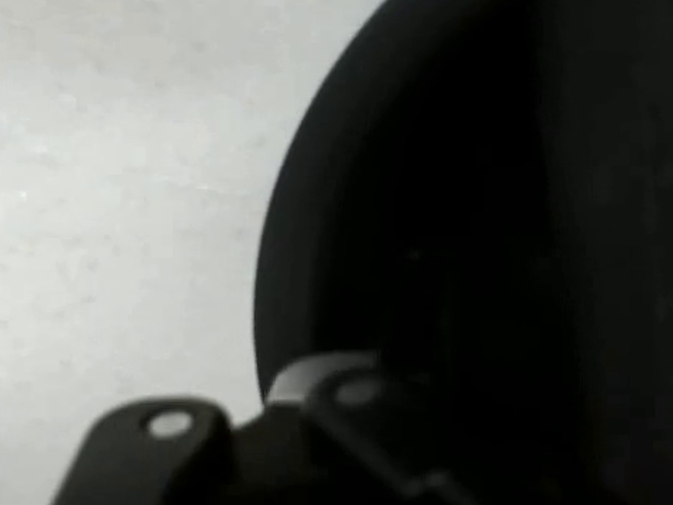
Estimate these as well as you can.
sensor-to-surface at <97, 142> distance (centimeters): 29.5
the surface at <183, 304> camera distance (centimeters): 31.4
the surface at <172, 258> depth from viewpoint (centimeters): 30.8
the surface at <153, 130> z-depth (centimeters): 29.1
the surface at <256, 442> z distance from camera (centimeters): 11.8
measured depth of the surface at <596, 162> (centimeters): 13.6
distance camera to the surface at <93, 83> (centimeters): 28.7
